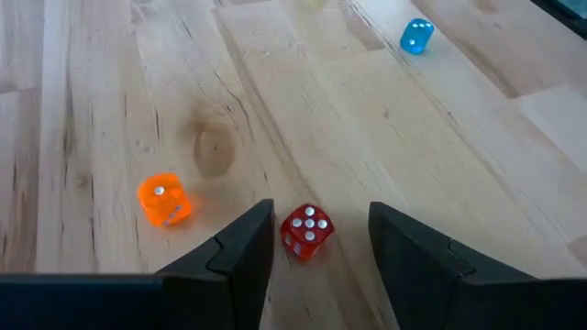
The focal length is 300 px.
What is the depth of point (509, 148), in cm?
14.0
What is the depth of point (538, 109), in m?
0.157
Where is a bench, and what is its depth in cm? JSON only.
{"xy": [385, 119], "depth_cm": 14.4}
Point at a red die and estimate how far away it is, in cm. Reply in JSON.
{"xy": [305, 232], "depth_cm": 9.9}
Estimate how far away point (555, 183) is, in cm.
13.1
